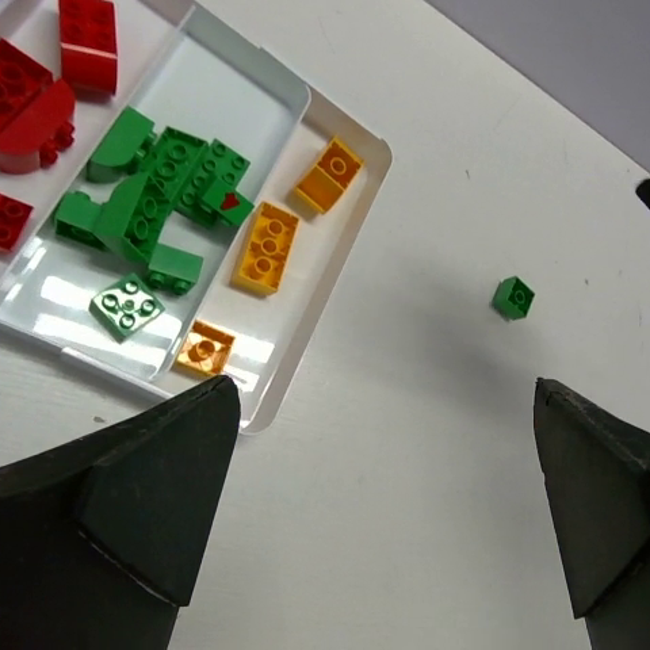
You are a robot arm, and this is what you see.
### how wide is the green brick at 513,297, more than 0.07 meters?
nope

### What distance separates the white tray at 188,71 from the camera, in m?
Estimated at 0.406 meters.

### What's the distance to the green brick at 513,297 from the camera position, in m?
Roughly 0.541 meters from the viewpoint.

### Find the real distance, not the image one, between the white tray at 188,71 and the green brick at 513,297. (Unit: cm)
Roughly 35.1 centimeters in a straight line.

